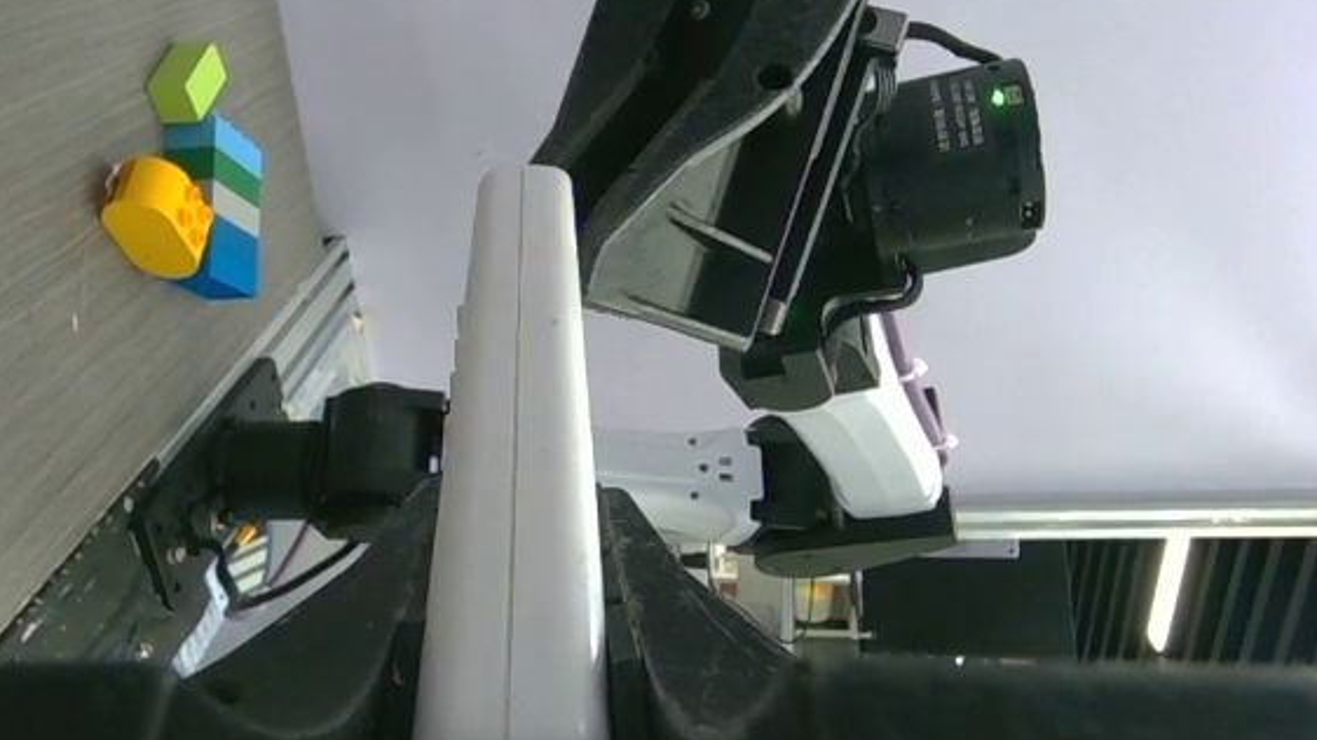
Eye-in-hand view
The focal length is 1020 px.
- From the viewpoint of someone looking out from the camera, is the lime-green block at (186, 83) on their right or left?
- Left
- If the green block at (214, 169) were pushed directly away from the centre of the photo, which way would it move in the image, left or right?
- Left
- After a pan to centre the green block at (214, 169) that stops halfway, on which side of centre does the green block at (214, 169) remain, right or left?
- Left
